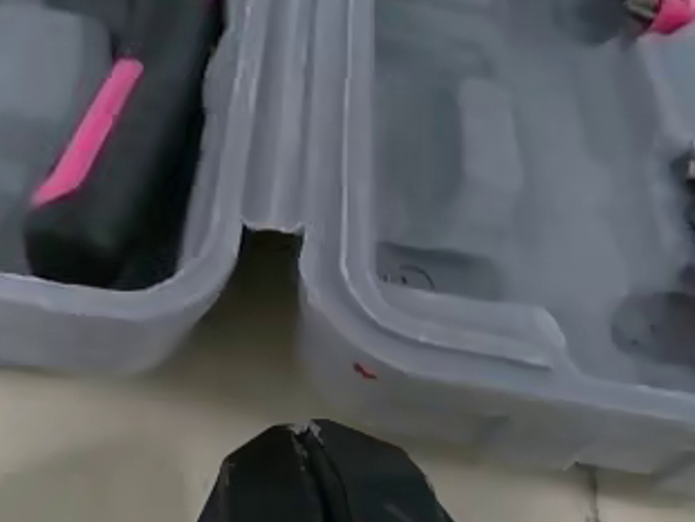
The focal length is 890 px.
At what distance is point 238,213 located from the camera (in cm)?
11.0

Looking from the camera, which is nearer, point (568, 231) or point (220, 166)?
point (220, 166)

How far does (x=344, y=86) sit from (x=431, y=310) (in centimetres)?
3.7

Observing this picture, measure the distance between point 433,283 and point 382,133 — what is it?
0.03 meters

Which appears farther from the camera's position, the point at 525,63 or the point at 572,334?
the point at 525,63

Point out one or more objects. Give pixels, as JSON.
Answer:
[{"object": "hinge notch", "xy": [279, 245]}]

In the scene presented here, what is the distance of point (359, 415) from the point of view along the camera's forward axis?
4.45 inches

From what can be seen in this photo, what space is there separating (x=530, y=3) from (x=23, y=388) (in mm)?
114

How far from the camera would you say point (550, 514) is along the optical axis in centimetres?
11.7

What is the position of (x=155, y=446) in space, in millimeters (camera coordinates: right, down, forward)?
(-24, 23, 107)

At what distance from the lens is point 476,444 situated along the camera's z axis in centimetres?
11.6

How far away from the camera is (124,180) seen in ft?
0.37

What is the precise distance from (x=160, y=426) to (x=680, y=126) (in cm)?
9.5

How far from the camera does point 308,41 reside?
13.5 cm

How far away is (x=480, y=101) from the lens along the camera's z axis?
0.494ft

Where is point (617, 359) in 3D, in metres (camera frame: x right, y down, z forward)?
(0.038, 0.014, 0.130)

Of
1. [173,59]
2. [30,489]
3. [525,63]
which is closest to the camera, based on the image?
[30,489]

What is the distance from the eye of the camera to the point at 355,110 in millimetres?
126
